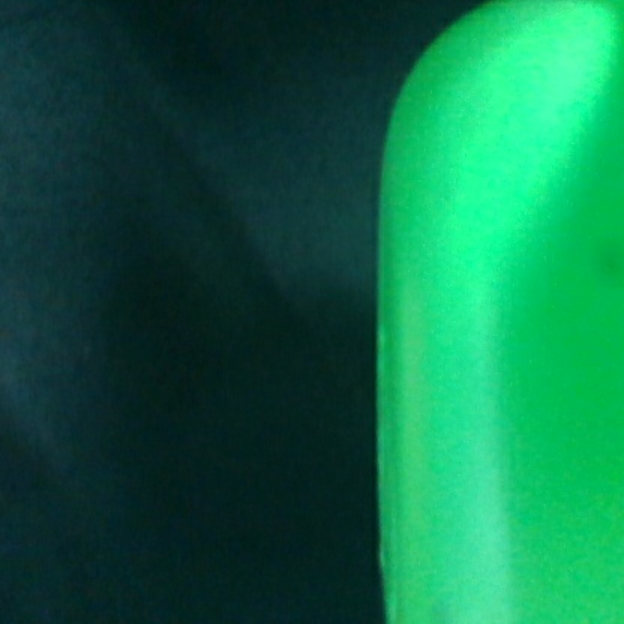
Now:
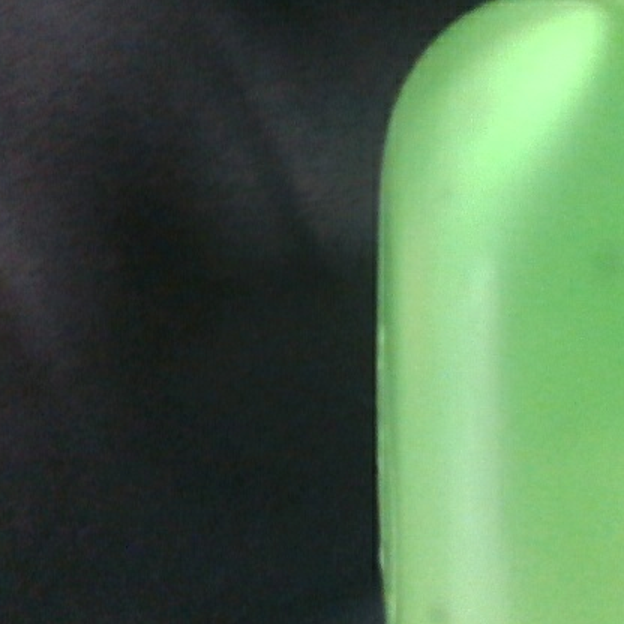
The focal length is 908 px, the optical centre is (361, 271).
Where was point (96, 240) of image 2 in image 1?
[72, 328]
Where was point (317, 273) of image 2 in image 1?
[290, 324]
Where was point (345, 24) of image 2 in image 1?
[278, 77]
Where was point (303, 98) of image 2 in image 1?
[249, 155]
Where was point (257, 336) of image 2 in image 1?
[241, 396]
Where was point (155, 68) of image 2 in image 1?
[102, 152]
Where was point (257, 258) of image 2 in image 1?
[229, 319]
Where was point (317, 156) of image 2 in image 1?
[271, 210]
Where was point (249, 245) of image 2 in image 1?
[220, 307]
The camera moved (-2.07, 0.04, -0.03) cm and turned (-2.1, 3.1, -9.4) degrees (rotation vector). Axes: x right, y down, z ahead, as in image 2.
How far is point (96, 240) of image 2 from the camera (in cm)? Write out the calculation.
Same point in image 1: (72, 328)
Lens distortion: small
With the camera's turn undone = (72, 328) rotated by (2.1, -3.1, 9.4) degrees = (14, 243)
Parallax in x = 14 − 96 = -82 px
Pixels from centre = 14 − 361 = -347 px
Depth = (focal length × move right − pixels from centre × move ahead) / parallax = (908 × (-2.07) − (-347) × (-0.03)) / (-82) = (-1879.56 − 10.41) / (-82) = -1889.97 / (-82) = 23.0 cm
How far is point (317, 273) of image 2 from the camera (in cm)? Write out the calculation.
Same point in image 1: (290, 324)
Lens distortion: small
With the camera's turn undone = (290, 324) rotated by (2.1, -3.1, 9.4) degrees = (236, 275)
Parallax in x = 236 − 317 = -81 px
Pixels from centre = 236 − 361 = -125 px
Depth = (focal length × move right − pixels from centre × move ahead) / parallax = (908 × (-2.07) − (-125) × (-0.03)) / (-81) = (-1879.56 − 3.75) / (-81) = -1883.31 / (-81) = 23.3 cm
